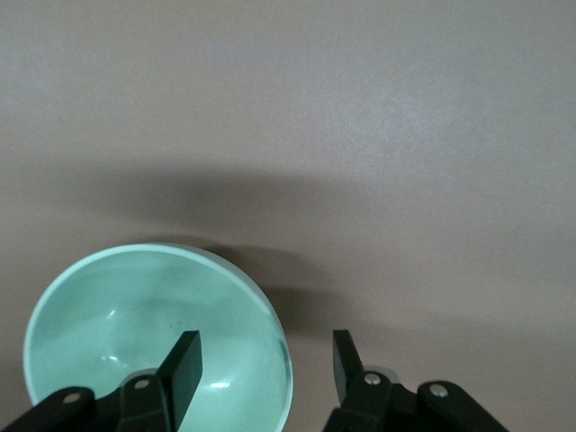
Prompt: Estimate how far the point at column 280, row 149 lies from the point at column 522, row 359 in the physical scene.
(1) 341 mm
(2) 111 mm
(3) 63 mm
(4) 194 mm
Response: (4)

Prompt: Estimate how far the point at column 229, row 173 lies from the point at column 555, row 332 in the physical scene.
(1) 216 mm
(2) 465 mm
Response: (1)

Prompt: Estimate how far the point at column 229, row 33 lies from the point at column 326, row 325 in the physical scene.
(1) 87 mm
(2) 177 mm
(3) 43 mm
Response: (2)

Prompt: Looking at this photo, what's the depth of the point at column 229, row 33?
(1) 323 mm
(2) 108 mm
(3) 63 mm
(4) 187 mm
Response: (4)

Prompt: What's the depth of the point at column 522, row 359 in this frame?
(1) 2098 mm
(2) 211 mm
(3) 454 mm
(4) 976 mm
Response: (2)

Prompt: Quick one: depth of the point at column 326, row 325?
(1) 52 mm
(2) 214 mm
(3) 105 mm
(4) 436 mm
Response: (2)

